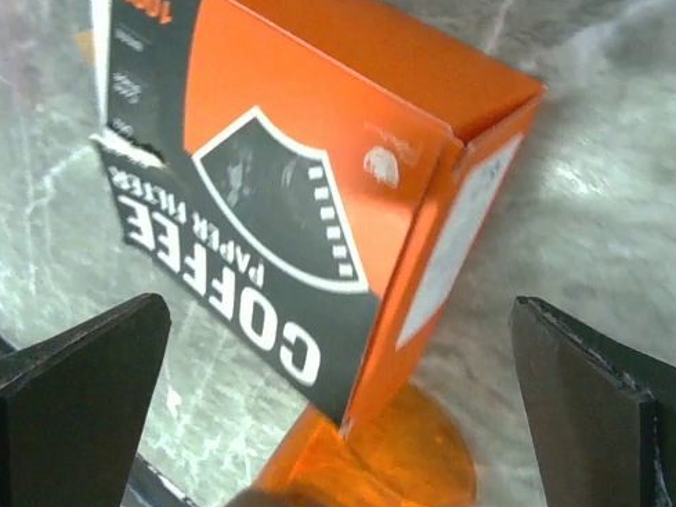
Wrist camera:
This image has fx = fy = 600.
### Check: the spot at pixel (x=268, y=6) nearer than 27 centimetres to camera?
Yes

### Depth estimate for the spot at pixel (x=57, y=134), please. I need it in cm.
39.0 centimetres

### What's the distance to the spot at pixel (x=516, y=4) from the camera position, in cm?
17.0 centimetres

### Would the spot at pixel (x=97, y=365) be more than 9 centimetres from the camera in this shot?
Yes

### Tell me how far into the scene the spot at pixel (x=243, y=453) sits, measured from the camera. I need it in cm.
41.3 centimetres

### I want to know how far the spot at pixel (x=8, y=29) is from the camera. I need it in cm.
37.0 centimetres

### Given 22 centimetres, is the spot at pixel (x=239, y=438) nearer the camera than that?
No

